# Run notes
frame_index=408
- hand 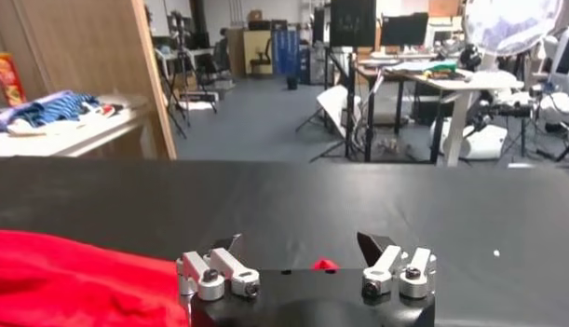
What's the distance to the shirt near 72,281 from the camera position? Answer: 29.4 centimeters
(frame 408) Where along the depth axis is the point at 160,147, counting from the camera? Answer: 126.3 centimeters
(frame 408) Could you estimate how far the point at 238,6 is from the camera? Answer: 680.8 centimeters
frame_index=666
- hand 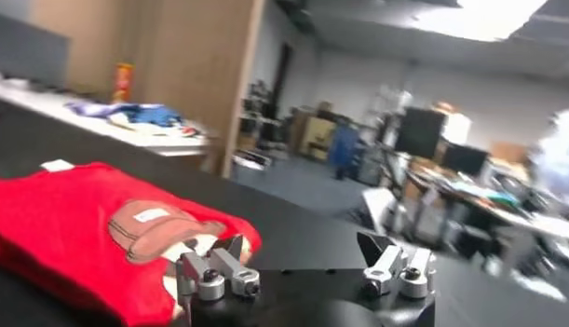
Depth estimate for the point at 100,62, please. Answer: 181.0 centimeters
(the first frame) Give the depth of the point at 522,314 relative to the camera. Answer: 27.1 centimeters
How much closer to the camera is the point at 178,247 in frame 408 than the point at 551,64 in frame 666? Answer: 514.4 centimeters
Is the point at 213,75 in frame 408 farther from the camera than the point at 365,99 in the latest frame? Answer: no
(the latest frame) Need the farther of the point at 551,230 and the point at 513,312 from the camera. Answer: the point at 551,230
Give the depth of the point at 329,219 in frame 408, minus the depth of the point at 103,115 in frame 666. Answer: -60.5 centimeters
